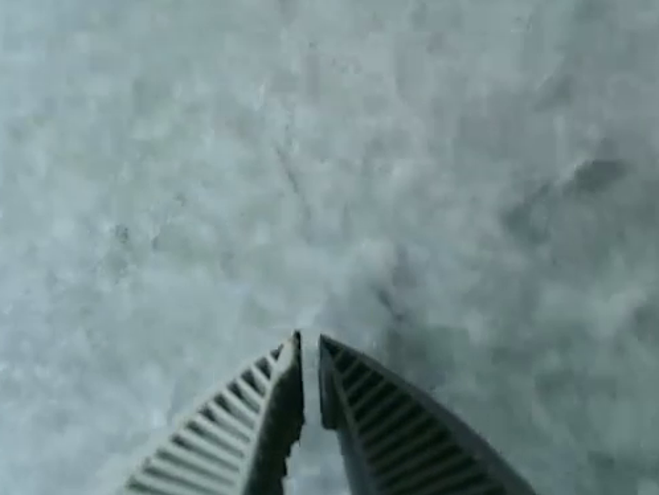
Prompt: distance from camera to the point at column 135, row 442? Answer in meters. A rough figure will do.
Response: 0.14

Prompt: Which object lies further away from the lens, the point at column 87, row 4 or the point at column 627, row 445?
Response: point at column 87, row 4

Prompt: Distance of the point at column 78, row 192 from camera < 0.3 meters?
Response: Yes

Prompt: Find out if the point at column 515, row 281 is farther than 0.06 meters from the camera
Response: Yes

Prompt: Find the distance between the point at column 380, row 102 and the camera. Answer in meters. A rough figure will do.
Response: 0.17

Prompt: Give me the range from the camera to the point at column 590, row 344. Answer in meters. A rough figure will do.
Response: 0.14

